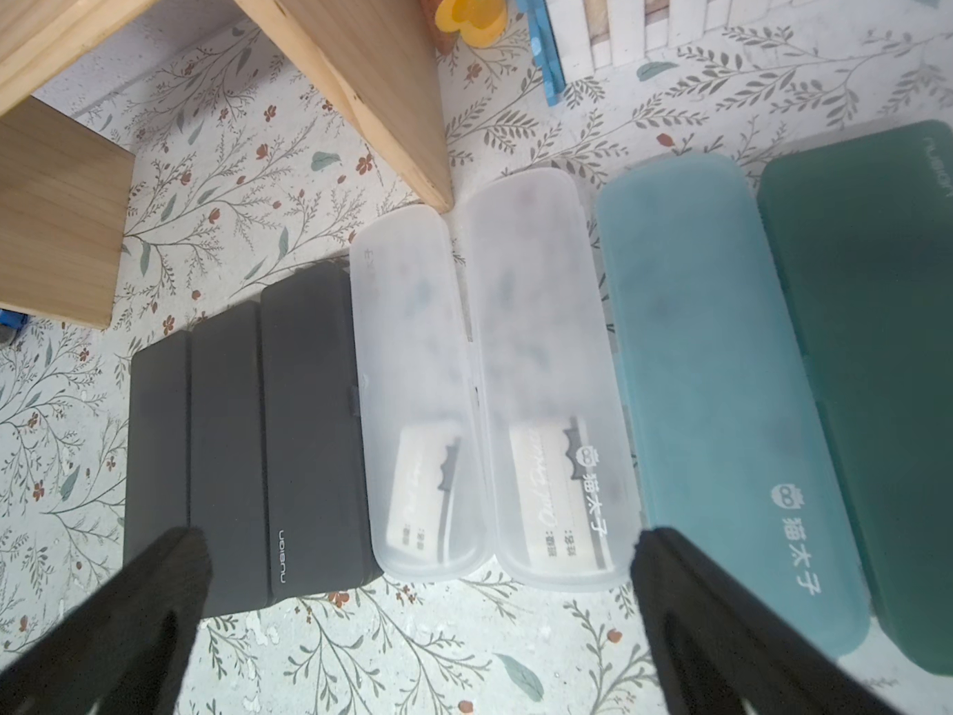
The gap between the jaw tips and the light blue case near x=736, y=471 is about 0.191 metres.
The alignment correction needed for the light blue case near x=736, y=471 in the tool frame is 0.146 metres right and 0.078 metres down.
